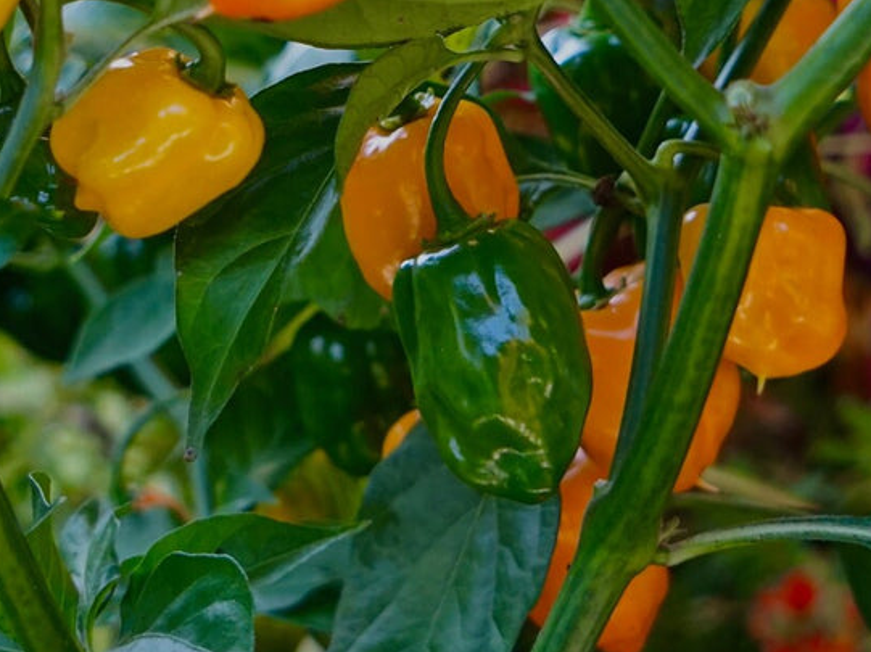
I'm about to grab the green habanero pepper @ (498, 359). How wide is it?
(A) 2.8 centimeters (B) 4.6 centimeters
A
how long the green habanero pepper @ (498, 359) is?
(A) 4.4 centimeters (B) 2.1 centimeters
A
distance from camera to the green habanero pepper @ (498, 359)?
(A) 4.8 centimeters (B) 9.4 centimeters (C) 37.0 centimeters (D) 18.7 centimeters
C
